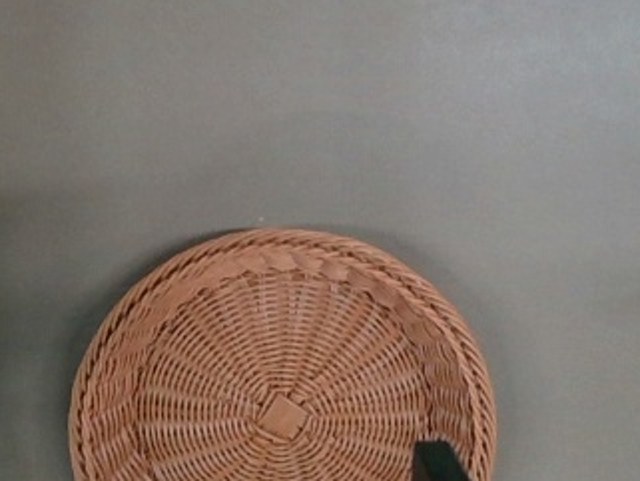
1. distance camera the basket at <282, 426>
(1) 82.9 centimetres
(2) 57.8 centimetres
2
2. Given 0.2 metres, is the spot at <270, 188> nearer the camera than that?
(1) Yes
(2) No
2
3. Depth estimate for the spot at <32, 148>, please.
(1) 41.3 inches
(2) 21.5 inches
2
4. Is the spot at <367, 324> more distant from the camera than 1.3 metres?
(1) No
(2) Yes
1
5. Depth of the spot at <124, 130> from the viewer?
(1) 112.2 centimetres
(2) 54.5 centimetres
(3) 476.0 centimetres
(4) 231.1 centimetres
2
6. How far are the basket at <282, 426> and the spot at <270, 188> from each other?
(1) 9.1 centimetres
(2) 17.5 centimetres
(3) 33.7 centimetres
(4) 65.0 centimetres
2
